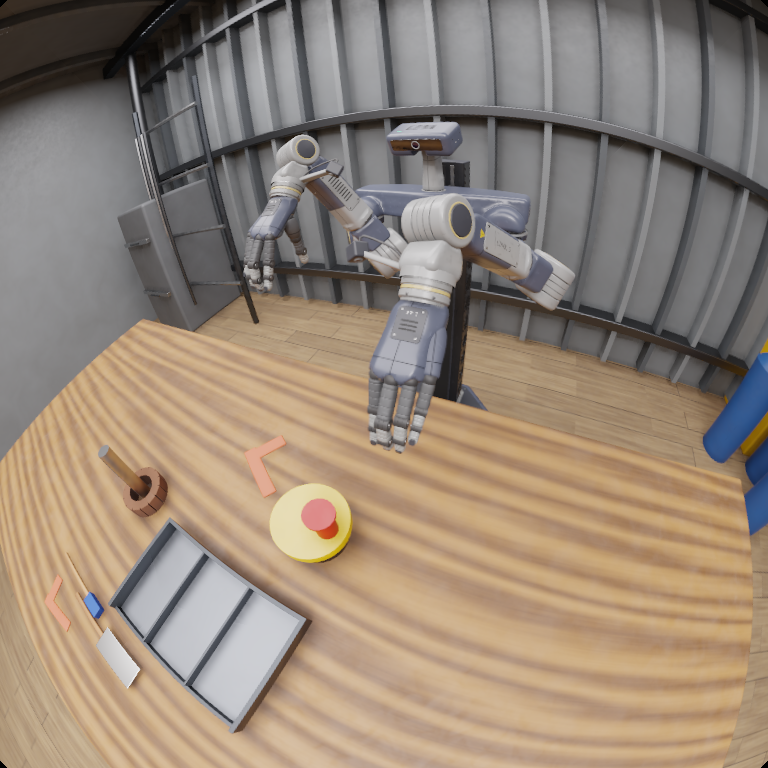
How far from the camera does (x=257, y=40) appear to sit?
124.4 cm

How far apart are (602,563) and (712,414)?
231.1 centimetres

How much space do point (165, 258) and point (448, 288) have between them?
2.914 meters

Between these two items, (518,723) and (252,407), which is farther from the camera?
(252,407)

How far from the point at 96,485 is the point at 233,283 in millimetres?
2153

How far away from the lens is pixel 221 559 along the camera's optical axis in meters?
0.475

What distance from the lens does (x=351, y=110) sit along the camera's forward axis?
1.601 meters

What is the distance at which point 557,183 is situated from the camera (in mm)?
1446

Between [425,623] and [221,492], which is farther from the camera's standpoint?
[221,492]

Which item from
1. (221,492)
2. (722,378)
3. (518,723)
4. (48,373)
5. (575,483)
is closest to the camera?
(518,723)

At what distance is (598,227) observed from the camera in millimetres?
1489

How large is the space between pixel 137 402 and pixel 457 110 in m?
2.016

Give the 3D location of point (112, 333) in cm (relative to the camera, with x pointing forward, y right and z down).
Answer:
(266.5, -299.3, -55.7)

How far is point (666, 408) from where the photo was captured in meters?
1.614

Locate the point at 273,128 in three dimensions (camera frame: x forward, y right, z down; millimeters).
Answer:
(1780, -818, -1892)

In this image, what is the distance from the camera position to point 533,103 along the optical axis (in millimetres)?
1178

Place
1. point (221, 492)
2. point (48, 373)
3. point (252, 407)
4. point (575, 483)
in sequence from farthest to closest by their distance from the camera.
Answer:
point (48, 373), point (252, 407), point (221, 492), point (575, 483)

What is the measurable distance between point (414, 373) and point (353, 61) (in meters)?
2.305

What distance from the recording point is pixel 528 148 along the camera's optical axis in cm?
138.4

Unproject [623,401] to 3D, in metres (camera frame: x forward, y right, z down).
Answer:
(1.713, 1.562, 0.114)

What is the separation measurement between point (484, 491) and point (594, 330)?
1.982 meters

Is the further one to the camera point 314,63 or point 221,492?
point 314,63

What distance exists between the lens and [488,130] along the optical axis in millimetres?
1335
